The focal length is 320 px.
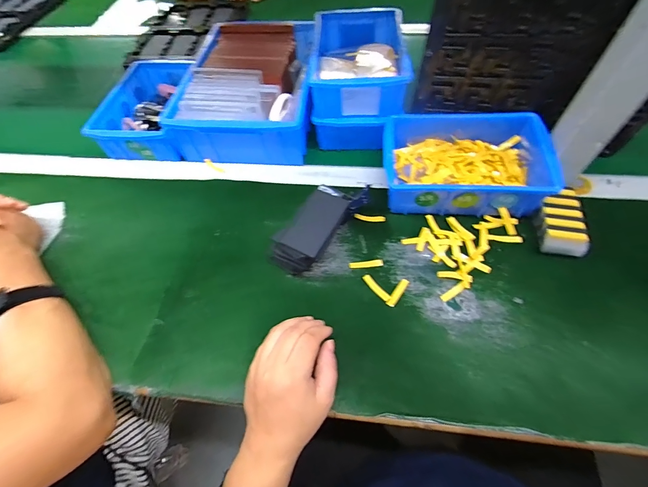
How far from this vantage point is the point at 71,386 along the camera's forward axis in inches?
11.57

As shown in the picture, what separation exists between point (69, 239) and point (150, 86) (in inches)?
12.71

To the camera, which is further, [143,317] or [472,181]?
[472,181]

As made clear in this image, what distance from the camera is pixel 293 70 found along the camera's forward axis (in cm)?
53.3

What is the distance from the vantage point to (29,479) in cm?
25.1

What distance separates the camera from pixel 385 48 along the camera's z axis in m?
0.474

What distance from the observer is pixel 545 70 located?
14.76 inches

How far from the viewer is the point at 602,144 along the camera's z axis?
352mm

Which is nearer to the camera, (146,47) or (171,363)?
(171,363)

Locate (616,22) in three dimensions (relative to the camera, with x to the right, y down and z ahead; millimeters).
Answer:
(274, -206, 300)

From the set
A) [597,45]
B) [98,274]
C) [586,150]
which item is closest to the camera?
[597,45]

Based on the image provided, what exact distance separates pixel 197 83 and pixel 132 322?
1.176 ft

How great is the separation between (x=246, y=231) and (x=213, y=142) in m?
0.155

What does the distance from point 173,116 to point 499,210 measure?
1.516 feet

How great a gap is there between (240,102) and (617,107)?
44.3 cm

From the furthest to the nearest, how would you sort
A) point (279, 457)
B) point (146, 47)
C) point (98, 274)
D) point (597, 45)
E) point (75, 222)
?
1. point (146, 47)
2. point (75, 222)
3. point (98, 274)
4. point (597, 45)
5. point (279, 457)

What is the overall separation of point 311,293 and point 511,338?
219mm

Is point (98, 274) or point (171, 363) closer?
point (171, 363)

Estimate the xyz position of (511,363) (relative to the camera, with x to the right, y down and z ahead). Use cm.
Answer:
(19.1, 12.2, 32.6)

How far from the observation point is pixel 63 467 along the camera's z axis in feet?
0.881

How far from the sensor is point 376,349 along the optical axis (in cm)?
33.4

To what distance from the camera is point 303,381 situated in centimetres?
27.6

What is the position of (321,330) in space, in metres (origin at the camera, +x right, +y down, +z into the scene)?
(-0.002, 0.083, 0.309)
